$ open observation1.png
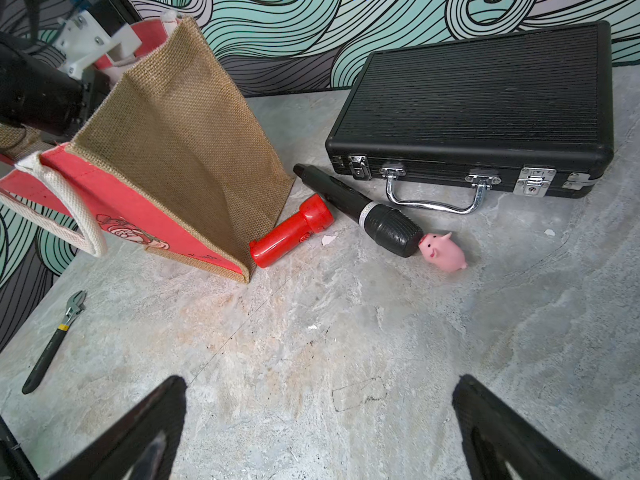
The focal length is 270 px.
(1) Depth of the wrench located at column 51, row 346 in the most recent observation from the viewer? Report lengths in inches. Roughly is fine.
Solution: 17 inches
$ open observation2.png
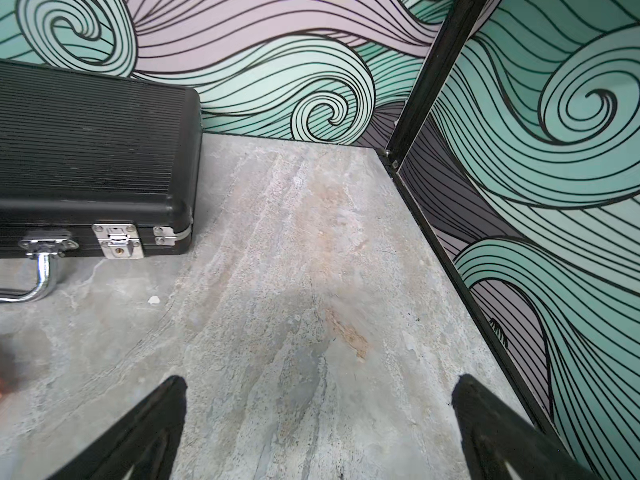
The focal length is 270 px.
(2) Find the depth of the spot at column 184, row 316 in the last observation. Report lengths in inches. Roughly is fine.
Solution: 9 inches
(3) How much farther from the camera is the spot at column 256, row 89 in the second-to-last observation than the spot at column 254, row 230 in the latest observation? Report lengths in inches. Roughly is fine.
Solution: 14 inches
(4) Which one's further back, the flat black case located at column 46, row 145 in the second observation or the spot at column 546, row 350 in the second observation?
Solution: The spot at column 546, row 350 in the second observation
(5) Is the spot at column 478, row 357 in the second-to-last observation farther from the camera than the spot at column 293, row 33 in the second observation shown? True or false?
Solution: False
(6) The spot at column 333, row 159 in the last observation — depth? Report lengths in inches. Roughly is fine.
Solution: 17 inches
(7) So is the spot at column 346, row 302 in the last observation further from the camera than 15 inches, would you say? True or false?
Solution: False
